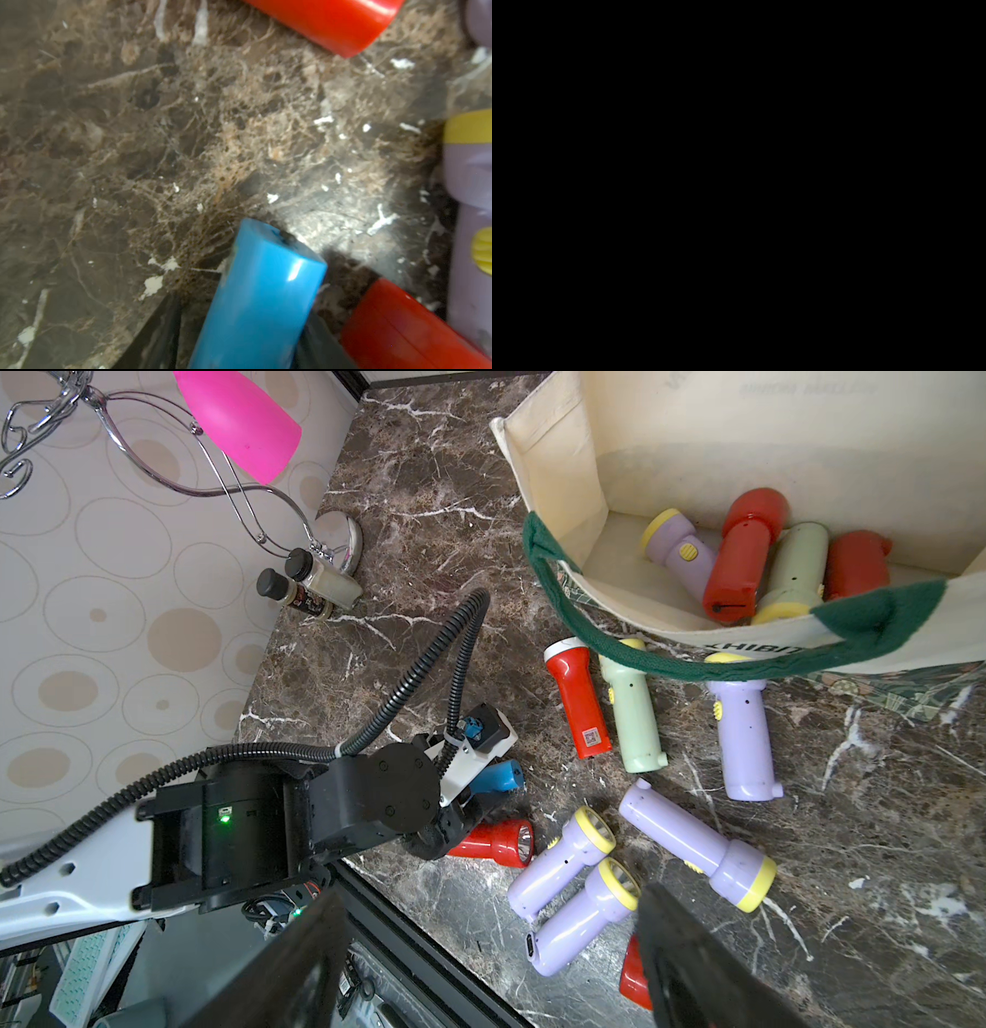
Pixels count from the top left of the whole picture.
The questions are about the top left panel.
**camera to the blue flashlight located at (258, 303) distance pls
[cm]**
The blue flashlight located at (258, 303) sits about 6.2 cm away.

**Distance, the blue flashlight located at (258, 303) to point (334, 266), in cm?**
Looks like 5.6 cm.

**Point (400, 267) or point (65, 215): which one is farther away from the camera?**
Point (400, 267) sits farther back.

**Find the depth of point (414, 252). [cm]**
It's roughly 10.6 cm from the lens.

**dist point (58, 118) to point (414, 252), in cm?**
Close to 17.3 cm.

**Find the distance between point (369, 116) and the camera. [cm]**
9.7 cm, roughly.

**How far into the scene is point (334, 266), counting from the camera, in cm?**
The depth is 10.2 cm.

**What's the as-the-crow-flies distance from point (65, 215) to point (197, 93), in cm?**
approx 7.7 cm

